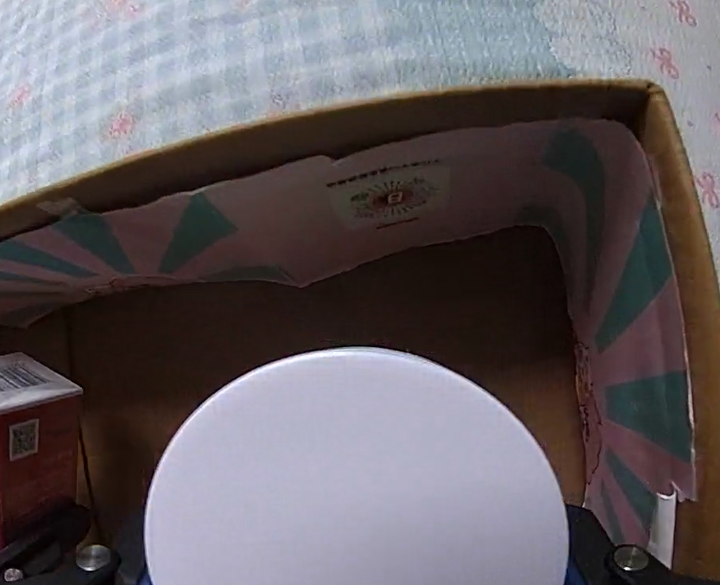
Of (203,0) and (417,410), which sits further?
(203,0)

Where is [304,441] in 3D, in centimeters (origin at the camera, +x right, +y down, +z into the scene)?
(-0.8, 2.2, 7.0)

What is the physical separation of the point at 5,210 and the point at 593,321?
17.0cm

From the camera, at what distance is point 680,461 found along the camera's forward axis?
0.264 ft

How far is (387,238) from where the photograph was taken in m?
0.153

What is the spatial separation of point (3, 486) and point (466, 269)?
179 millimetres

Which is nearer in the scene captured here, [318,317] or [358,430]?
[358,430]

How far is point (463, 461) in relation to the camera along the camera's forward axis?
0.229 ft

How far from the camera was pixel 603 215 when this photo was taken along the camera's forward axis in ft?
0.376

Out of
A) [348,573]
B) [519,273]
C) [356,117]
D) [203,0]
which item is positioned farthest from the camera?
[203,0]

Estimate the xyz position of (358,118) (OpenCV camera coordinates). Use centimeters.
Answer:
(0.0, -3.3, 8.9)

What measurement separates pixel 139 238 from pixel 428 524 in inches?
4.18

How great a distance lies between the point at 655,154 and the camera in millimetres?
81

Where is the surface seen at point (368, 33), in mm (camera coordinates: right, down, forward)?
(4, -112, 190)

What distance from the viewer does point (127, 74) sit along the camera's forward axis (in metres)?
0.211

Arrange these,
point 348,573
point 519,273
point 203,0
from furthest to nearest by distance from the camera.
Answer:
1. point 203,0
2. point 519,273
3. point 348,573

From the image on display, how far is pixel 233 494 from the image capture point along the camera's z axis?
0.069m

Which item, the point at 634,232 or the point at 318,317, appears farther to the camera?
the point at 318,317

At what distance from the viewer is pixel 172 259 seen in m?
0.148

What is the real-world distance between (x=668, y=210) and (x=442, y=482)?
2.61 inches

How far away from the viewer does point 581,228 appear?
0.135 m

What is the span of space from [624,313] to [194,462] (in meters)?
0.104

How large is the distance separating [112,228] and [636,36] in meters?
0.221
